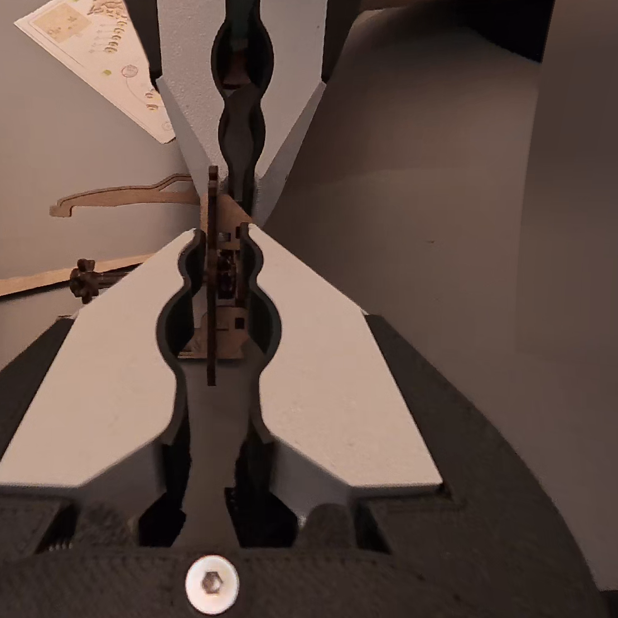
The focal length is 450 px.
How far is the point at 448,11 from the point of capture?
343mm

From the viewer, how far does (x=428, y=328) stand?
22.6 cm

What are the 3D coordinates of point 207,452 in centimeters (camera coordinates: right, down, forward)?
(-4.2, 5.5, 17.7)

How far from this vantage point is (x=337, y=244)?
0.765ft

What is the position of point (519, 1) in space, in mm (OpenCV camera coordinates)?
(141, -216, 326)

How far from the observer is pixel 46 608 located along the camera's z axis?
47mm

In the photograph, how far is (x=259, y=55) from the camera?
0.165 m

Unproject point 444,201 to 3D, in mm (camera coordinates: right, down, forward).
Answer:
(71, -62, 262)

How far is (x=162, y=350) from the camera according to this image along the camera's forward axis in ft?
0.278

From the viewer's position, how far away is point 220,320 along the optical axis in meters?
0.154

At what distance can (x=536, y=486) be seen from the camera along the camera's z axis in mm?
73

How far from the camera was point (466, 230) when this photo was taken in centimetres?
25.6
